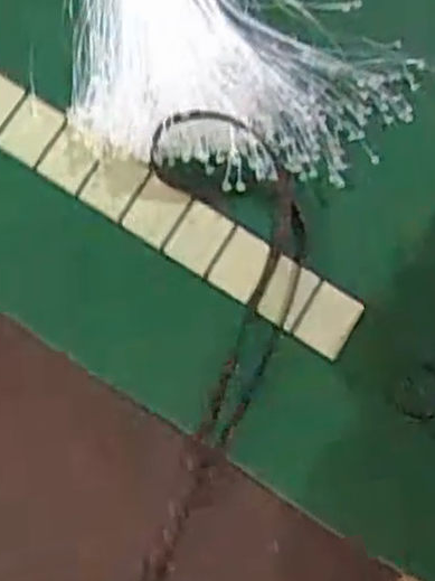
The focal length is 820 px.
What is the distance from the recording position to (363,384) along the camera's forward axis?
0.510 meters

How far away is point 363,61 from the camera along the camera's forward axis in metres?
0.510

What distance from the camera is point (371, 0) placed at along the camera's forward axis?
549mm

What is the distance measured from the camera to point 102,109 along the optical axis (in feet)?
1.591

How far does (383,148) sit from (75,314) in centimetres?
22.1

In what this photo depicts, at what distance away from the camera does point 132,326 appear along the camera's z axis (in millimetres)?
500

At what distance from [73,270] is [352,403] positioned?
0.185 meters

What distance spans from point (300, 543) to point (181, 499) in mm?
74

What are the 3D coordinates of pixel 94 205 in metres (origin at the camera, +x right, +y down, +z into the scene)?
(-0.076, -0.052, 0.502)

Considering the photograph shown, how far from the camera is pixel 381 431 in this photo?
1.671 feet

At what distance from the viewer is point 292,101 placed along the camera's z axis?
19.77 inches

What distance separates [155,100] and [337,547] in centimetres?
28.1

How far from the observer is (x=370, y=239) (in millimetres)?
520

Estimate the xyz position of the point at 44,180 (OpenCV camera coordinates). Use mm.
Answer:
(-107, -67, 496)

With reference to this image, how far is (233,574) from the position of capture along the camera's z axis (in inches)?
19.50

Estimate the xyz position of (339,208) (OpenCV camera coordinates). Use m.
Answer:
(0.076, -0.051, 0.518)

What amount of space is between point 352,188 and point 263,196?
2.30 inches

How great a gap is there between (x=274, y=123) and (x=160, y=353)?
0.513 ft
